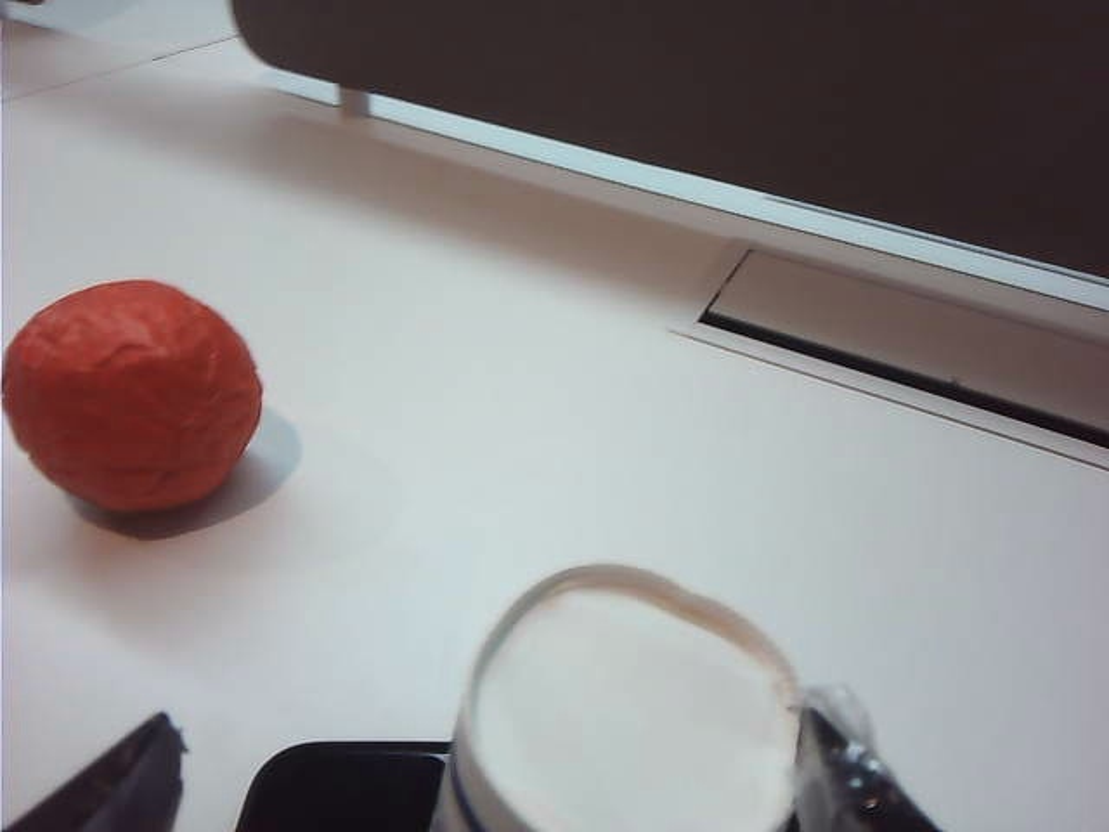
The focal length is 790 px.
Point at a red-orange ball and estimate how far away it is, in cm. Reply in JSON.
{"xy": [132, 389], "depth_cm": 23.2}
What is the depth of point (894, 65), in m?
0.402
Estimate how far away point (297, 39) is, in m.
0.552
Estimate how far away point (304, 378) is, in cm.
33.5
